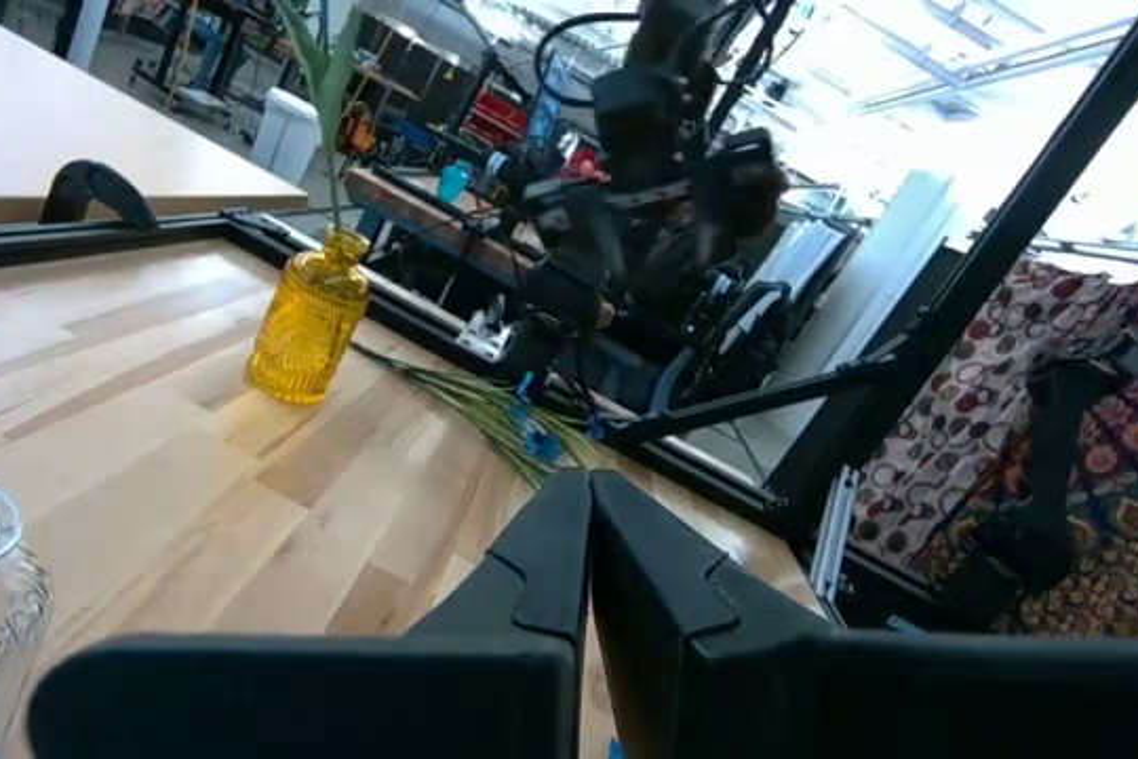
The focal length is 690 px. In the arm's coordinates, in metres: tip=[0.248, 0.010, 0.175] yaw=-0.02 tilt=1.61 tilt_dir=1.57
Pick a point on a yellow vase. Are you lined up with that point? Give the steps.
Yellow vase: at (310, 317)
Where the gripper would land if lowered vertically: below the image
Offset right in the image ≈ -0.127 m
Offset up in the image ≈ 0.383 m
Image right, in the arm's axes = (cos(yaw), sin(yaw)) = (cos(-0.02), sin(-0.02)) = (1.000, -0.020)
Image up, in the arm's axes = (-sin(yaw), cos(yaw)) = (0.020, 1.000)
Move = offset right × image right + offset up × image up = -0.127 × (1.000, -0.020) + 0.383 × (0.020, 1.000) = (-0.119, 0.386) m
New position = tip + move = (0.248, 0.010) + (-0.119, 0.386) = (0.129, 0.396) m
Distance to move = √((-0.119)² + 0.386²) = 0.404 m
Lined up (within 0.02 m)? 0.404 ≥ 0.02, so no
